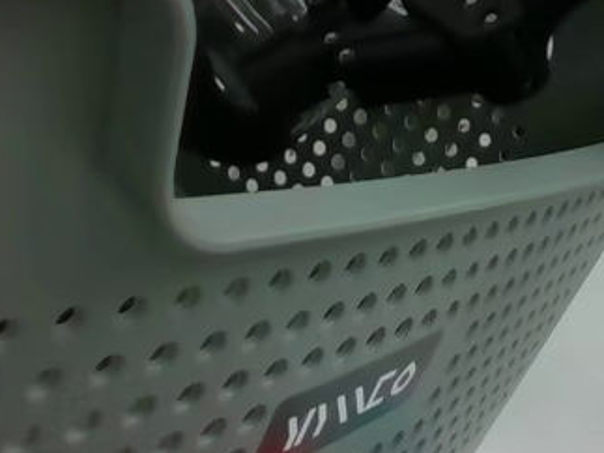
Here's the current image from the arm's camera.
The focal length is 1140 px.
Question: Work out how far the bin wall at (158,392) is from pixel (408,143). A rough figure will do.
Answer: 26cm

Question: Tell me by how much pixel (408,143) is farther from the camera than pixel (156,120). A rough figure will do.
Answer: 30cm

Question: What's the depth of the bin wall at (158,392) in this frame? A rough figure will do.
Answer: 17cm

